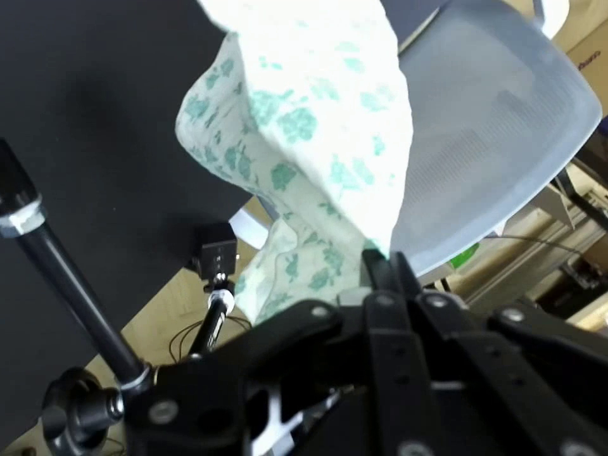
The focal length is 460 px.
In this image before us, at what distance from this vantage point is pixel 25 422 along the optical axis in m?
0.691

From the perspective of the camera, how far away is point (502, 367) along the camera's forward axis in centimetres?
9.4

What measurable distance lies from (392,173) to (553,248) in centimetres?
256.2

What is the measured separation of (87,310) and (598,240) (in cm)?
219.4

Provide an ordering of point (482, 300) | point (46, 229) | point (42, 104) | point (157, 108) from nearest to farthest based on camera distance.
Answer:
point (46, 229) → point (42, 104) → point (157, 108) → point (482, 300)

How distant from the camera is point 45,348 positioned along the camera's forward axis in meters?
0.604

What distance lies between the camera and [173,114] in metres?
0.455

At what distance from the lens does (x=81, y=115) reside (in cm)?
41.8

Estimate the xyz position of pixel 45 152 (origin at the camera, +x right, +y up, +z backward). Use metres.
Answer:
(-0.239, 0.069, -0.428)

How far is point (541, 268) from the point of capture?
2435mm

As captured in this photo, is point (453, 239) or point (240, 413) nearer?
point (240, 413)

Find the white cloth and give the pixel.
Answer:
[330, 126]

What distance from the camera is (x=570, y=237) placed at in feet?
7.483

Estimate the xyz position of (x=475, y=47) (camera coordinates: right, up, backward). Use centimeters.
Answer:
(24.6, 25.9, -66.8)

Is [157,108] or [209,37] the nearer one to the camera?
[209,37]

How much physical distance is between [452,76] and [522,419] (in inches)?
26.73

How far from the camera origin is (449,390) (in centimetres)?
9.6
